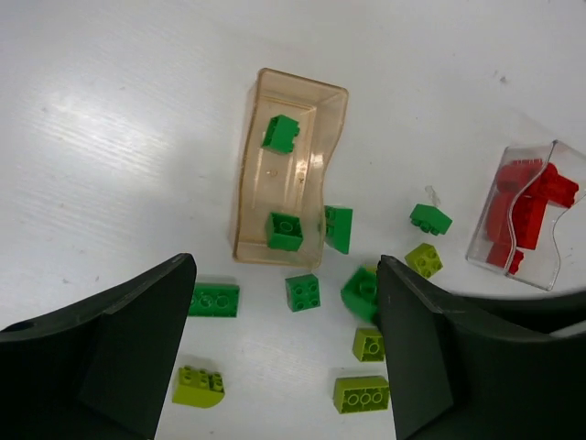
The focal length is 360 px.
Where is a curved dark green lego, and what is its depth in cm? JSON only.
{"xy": [212, 300], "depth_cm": 35.6}
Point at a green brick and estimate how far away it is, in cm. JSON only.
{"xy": [302, 288], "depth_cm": 37.1}
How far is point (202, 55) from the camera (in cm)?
32.9
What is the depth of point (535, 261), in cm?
49.5
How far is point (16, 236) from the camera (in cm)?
30.7
